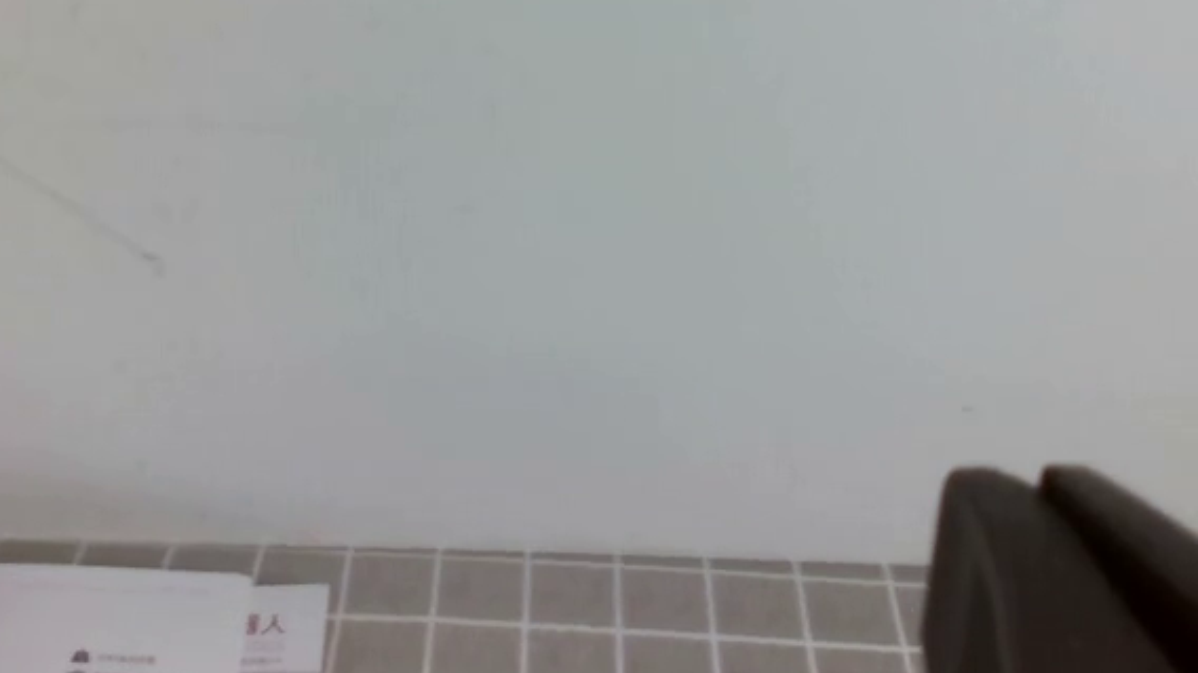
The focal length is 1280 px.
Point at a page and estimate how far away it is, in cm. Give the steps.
Position in the image: (285, 623)
Edges: (245, 637), (323, 643)
Size in the image = √((323 - 245)² + (643 - 637)²) = 78 px
True size ≈ 3.8 cm
Depth = focal length · true size / size in the image = 1280 · 3.8 / 78 = 62.4 cm
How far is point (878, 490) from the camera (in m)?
0.662
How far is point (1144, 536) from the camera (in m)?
0.099
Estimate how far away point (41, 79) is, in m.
0.512
